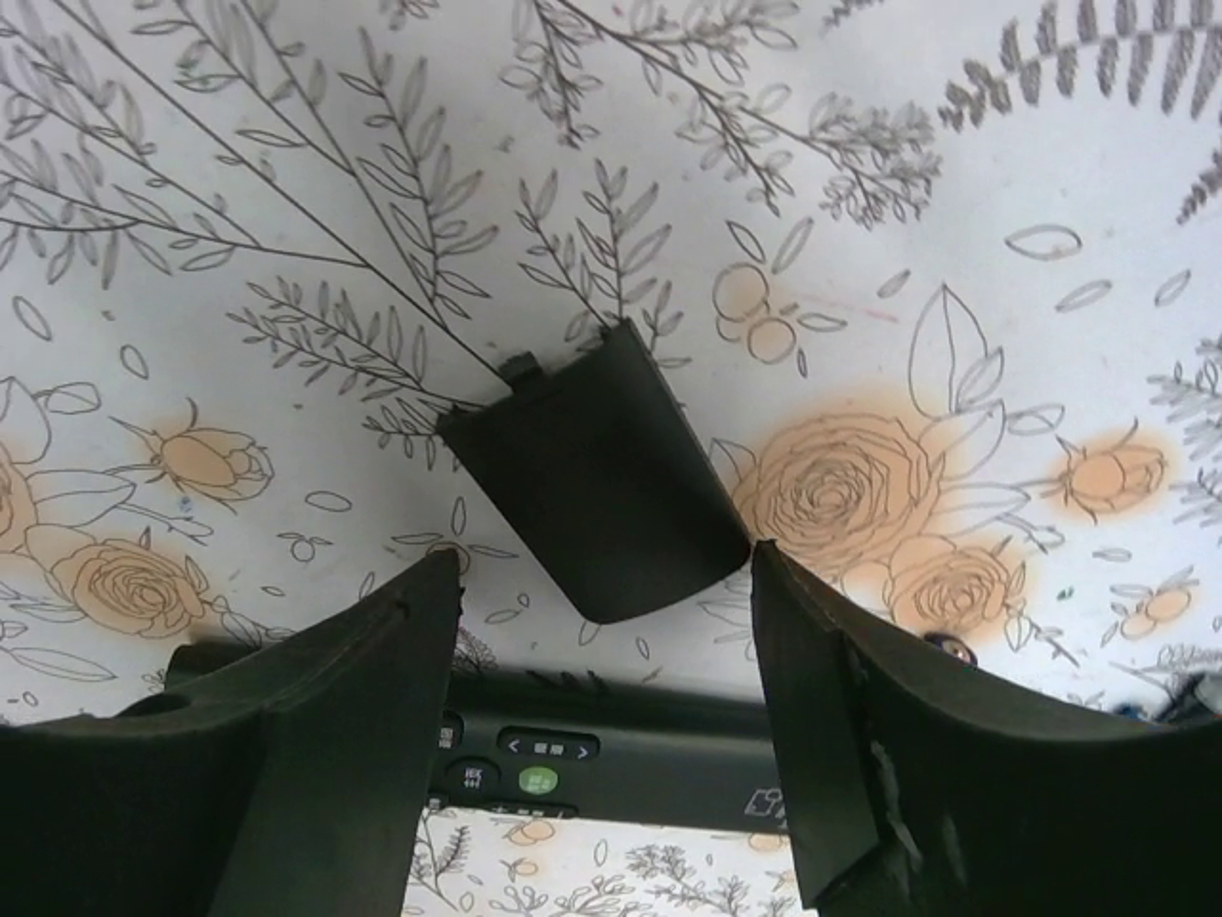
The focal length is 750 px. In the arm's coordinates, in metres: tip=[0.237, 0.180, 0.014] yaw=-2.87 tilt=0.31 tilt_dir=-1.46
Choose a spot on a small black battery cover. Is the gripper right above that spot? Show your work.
Small black battery cover: at (596, 472)
Where the gripper would land: (604, 563)
Gap right in the image ≈ -0.002 m
Gap up in the image ≈ 0.023 m
Image right, in the arm's axes = (cos(yaw), sin(yaw)) = (cos(-2.87), sin(-2.87)) = (-0.963, -0.268)
Image up, in the arm's axes = (-sin(yaw), cos(yaw)) = (0.268, -0.963)
Move = gap right · image right + gap up · image up = -0.002 · (-0.963, -0.268) + 0.023 · (0.268, -0.963) = (0.008, -0.022) m
Target = tip + move = (0.237, 0.180) + (0.008, -0.022) = (0.245, 0.158) m
Distance to move = √(0.008² + (-0.022)²) = 0.023 m
Lined up (within 0.02 m)? 0.023 ≥ 0.02, so no
